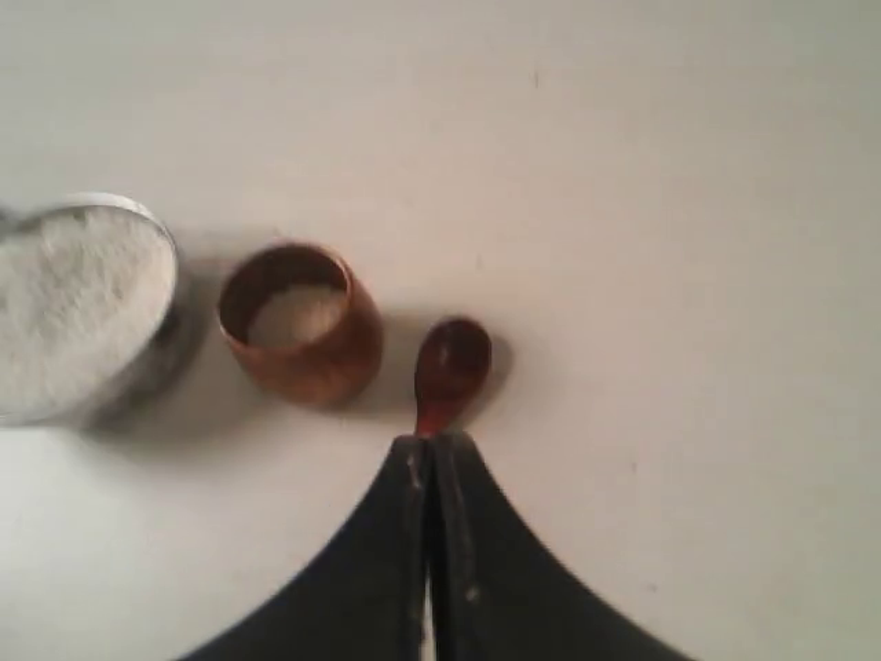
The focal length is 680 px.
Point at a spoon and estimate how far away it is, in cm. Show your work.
Position in the image: (454, 361)
Edges: (416, 368), (479, 389)
Apparent size = sqrt((479 - 416)**2 + (389 - 368)**2) = 66 px
Actual size ~ 3.6 cm
Depth = focal length * actual size / apparent size = 680 * 3.6 / 66 = 37.1 cm
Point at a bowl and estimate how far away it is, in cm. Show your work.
Position in the image: (325, 371)
Edges: (251, 256), (353, 396)
Apparent size = sqrt((353 - 251)**2 + (396 - 256)**2) = 173 px
Actual size ~ 8.7 cm
Depth = focal length * actual size / apparent size = 680 * 8.7 / 173 = 34.2 cm
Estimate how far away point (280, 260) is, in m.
0.34
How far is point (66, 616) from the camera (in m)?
0.33
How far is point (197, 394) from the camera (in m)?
0.38
